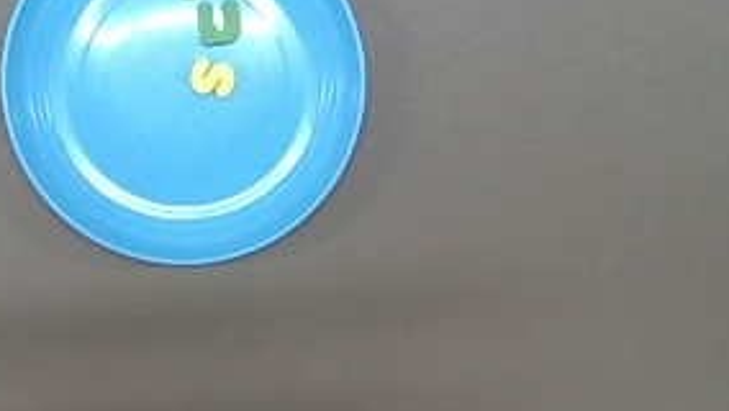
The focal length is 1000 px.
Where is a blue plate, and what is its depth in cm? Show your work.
Location: (98, 134)
Opposite edges: (1, 82), (365, 82)
Apparent size = 365 - 1 = 364 px
Real size ~ 19.8 cm
Distance from the camera = focal length * real size / apparent size = 1000 * 19.8 / 364 = 54.4 cm
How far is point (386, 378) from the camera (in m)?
0.594
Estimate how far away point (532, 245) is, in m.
0.586
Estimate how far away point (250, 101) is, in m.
0.561
